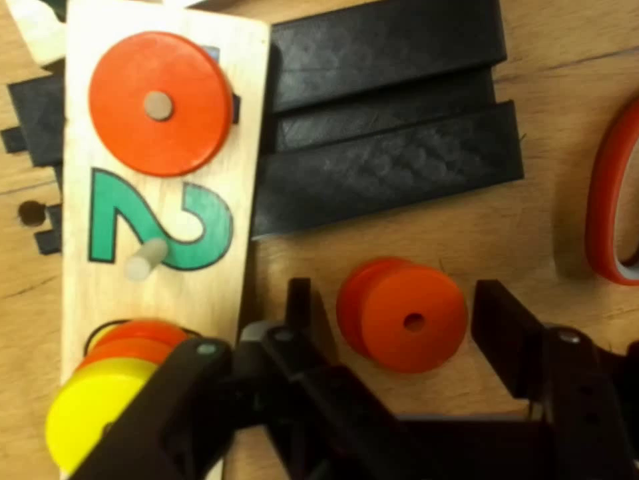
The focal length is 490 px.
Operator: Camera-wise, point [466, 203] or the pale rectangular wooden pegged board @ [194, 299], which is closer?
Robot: pale rectangular wooden pegged board @ [194, 299]
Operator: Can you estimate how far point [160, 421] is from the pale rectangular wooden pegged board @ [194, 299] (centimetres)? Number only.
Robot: 6.1
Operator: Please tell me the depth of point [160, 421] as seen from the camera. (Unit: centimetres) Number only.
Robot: 9.0
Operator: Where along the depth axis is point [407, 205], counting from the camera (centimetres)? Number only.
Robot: 16.1
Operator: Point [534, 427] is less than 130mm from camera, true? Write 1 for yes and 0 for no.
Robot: 1
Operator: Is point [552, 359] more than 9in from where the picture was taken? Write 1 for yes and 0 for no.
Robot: 0
